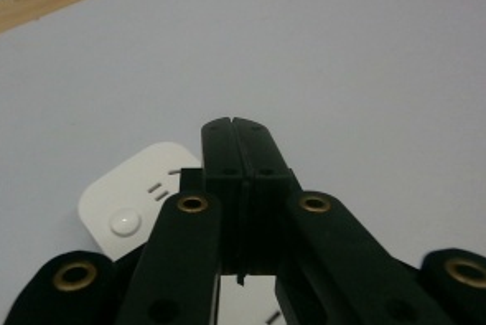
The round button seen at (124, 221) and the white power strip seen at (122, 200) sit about 0.5 inches from each other.
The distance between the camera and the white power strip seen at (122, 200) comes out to 7.1 inches.
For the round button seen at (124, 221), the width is 0.6 inches.
